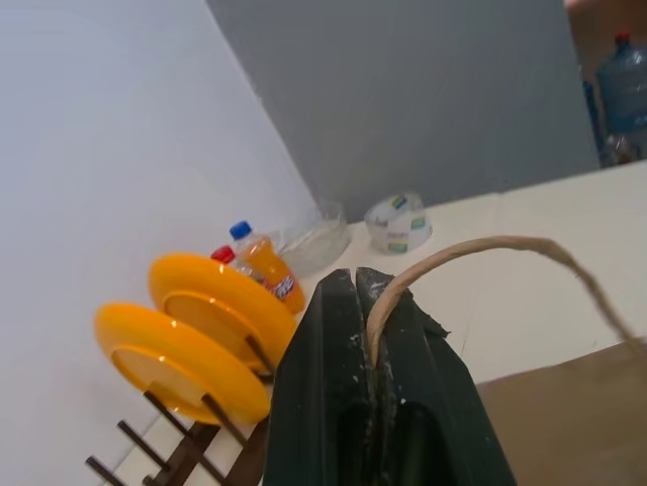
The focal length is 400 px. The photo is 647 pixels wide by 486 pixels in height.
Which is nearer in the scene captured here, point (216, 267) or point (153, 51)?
point (216, 267)

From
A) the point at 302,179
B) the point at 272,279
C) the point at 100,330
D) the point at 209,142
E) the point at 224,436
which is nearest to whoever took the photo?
the point at 100,330

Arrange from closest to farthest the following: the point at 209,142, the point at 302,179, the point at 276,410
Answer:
the point at 276,410 < the point at 209,142 < the point at 302,179

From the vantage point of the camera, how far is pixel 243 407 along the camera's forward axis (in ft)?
1.180

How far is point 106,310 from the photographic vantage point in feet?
1.101

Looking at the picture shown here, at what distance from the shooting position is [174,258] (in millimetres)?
380

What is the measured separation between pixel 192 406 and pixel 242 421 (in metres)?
0.056

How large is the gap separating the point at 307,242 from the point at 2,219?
1.286 ft

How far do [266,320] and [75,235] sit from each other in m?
0.283

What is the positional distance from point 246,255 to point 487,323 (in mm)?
299

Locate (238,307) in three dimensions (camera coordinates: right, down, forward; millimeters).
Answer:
(-80, 57, 373)

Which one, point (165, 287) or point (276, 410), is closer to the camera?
point (276, 410)

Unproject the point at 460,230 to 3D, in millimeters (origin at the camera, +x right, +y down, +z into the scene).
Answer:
(191, -22, 558)

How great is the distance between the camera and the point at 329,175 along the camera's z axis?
2.709 feet

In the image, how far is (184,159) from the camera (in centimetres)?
62.4

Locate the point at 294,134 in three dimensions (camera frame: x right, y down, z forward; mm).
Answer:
(-58, -226, 802)

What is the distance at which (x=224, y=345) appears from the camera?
41.5cm

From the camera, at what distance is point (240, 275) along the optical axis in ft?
1.199

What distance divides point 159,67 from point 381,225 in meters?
0.423

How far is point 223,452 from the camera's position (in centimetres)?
40.9

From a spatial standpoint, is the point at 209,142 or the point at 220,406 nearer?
the point at 220,406

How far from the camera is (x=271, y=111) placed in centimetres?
78.9

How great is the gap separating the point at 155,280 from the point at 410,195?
0.380m
